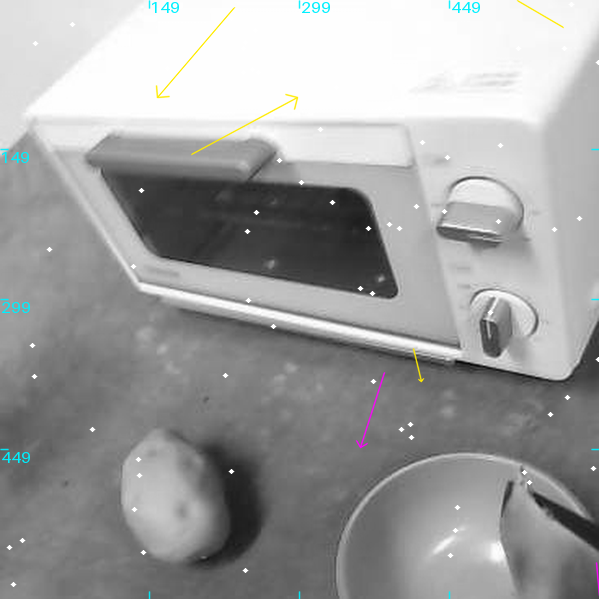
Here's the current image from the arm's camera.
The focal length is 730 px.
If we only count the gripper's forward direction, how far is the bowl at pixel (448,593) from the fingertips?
Approx. 20.2 cm.
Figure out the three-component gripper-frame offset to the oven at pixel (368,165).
Right 6.1 cm, then up 2.8 cm, then forward 26.9 cm.
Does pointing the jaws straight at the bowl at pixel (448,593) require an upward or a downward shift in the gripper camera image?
Down.
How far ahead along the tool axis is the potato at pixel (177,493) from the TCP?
Approx. 26.1 cm.
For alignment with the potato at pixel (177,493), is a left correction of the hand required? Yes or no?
Yes.
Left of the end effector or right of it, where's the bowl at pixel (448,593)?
Right.
